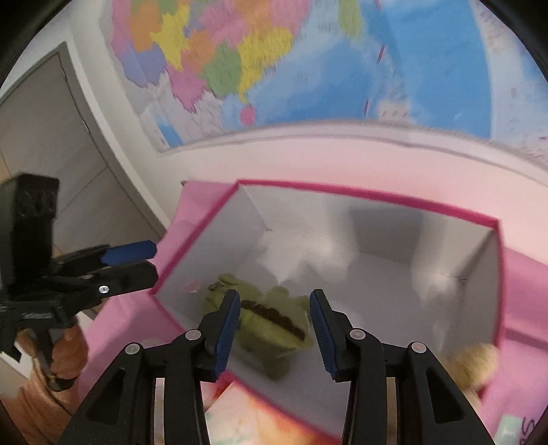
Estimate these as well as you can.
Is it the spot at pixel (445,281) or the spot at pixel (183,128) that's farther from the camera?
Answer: The spot at pixel (183,128) is deeper.
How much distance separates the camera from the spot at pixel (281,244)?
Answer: 28.4 cm from the camera.
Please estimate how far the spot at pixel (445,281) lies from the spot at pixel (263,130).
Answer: About 28.0 cm apart.
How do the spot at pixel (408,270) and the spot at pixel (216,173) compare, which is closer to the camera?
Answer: The spot at pixel (408,270), I think.
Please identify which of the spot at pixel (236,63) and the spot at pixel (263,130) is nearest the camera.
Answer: Looks like the spot at pixel (236,63).
